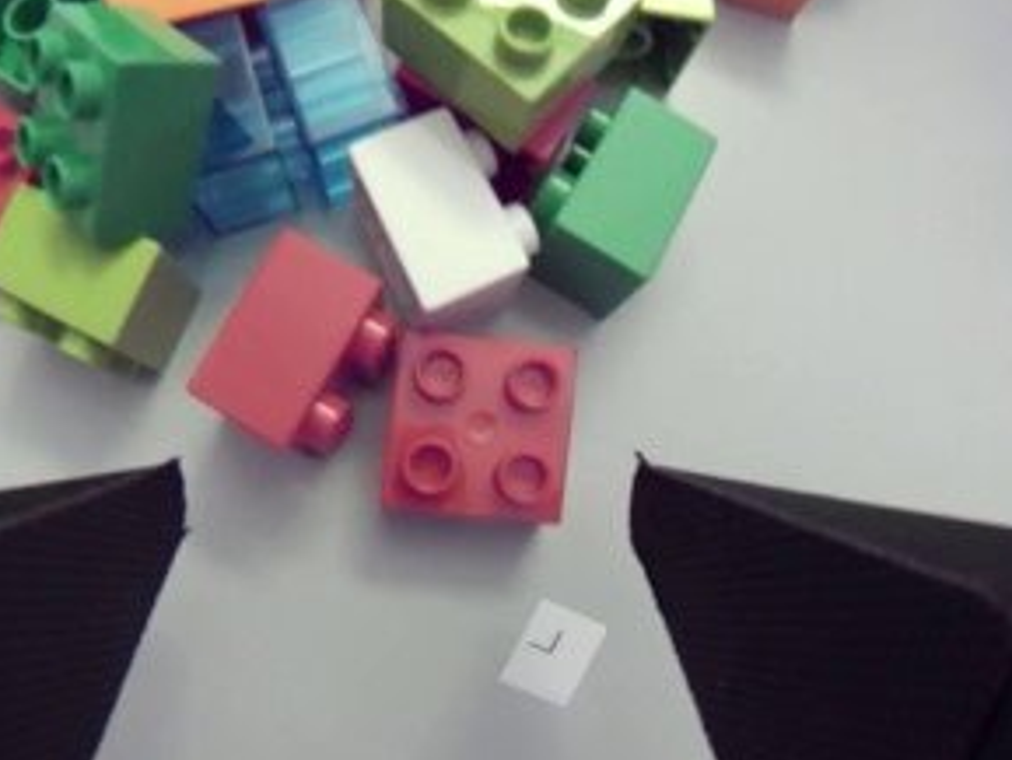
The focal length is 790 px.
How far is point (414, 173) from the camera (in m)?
0.133
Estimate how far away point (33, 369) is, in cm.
15.5
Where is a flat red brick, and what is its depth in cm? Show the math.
Location: (484, 422)
Edge pixels: (389, 419), (567, 437)
Size in pixels = sqrt((567 - 389)^2 + (437 - 419)^2) = 179 px
Real size ≈ 3.1 cm
Distance from the camera = focal length * real size / size in pixels = 790 * 3.1 / 179 = 13.7 cm
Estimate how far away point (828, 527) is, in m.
0.064
